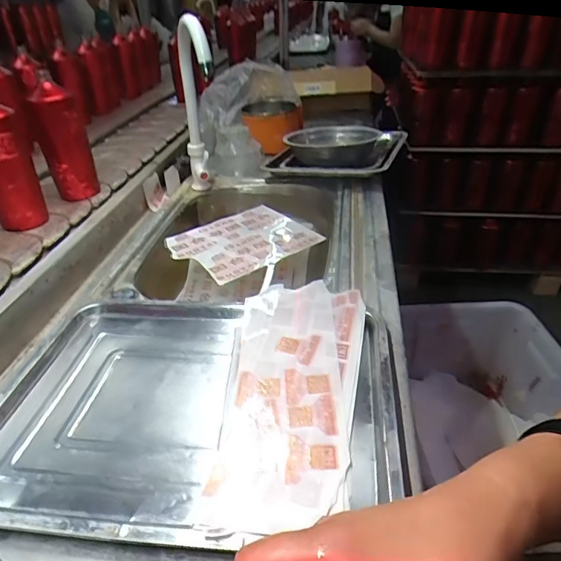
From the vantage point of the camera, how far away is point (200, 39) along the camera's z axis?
0.679 metres

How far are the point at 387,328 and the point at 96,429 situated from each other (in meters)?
0.322

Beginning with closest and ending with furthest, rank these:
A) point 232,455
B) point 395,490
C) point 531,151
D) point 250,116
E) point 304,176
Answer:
1. point 395,490
2. point 232,455
3. point 304,176
4. point 250,116
5. point 531,151

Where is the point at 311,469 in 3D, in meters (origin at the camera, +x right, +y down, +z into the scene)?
(0.025, 0.156, 0.369)

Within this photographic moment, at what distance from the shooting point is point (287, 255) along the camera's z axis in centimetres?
73.6

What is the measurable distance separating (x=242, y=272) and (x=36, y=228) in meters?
0.368

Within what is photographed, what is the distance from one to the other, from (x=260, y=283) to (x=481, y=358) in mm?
923

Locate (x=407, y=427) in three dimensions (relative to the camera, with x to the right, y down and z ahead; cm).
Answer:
(11.4, 13.3, 40.2)

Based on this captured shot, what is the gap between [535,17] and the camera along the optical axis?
161.4 centimetres

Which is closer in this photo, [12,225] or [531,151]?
[12,225]

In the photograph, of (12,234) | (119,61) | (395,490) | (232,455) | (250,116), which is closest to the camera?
(395,490)

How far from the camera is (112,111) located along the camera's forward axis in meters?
1.499

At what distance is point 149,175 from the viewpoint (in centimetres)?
98.4

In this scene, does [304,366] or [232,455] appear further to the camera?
[304,366]

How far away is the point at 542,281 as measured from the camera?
74.63 inches

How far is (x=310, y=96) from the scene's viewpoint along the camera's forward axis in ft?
4.911

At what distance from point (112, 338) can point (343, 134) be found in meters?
0.759

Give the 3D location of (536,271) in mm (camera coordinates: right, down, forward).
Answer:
(1061, -39, 1852)

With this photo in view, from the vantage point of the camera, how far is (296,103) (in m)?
1.185

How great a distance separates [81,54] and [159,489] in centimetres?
138.7

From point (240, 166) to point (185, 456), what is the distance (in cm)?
69.7

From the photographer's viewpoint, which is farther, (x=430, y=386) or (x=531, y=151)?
(x=531, y=151)

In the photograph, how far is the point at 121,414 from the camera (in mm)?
443
